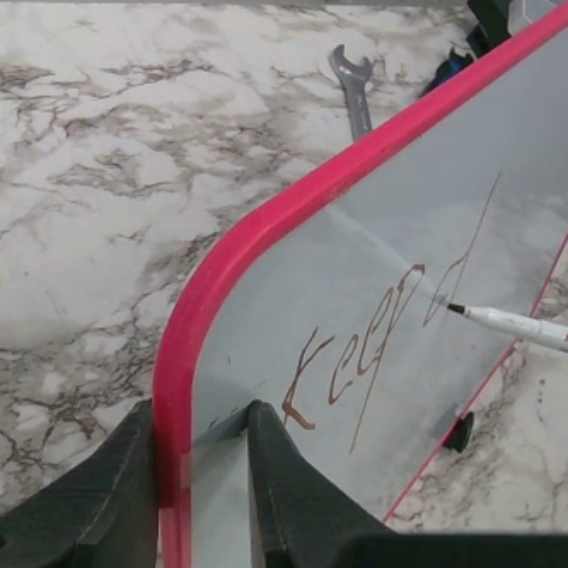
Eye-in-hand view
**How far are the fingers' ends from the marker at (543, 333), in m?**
Around 0.171 meters, I'd say.

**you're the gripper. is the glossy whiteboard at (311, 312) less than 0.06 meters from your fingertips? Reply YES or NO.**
YES

